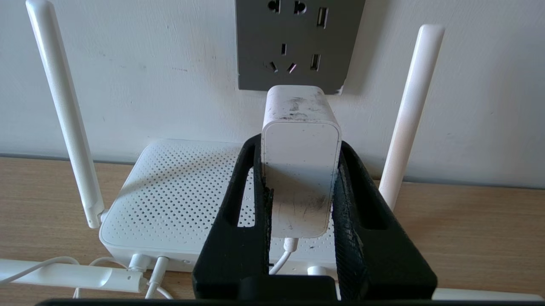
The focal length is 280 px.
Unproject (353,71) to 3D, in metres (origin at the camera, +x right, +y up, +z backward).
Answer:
(0.065, 0.070, -0.226)

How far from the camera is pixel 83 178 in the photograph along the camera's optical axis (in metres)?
0.205

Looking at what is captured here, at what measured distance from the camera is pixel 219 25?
0.671ft

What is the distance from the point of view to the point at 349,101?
0.801 ft

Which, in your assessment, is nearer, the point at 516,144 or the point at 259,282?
the point at 259,282

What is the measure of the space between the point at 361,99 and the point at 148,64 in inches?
7.11

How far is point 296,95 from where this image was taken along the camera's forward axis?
4.83 inches

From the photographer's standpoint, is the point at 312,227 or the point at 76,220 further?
the point at 76,220

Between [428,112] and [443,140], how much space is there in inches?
1.56

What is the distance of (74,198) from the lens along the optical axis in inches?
10.99

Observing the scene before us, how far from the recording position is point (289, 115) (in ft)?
0.337

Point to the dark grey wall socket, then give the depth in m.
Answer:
(298, 42), 0.207 m

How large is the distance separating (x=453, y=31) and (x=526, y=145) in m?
0.157

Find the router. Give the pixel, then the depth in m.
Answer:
(170, 199), 0.244 m

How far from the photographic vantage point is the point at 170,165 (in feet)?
0.882

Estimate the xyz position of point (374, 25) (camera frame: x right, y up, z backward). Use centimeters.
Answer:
(7.4, 9.7, -20.4)

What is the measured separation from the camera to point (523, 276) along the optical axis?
0.694ft

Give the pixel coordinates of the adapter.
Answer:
[300, 170]

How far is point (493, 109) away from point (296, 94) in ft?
0.745

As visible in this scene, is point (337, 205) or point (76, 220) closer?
point (337, 205)
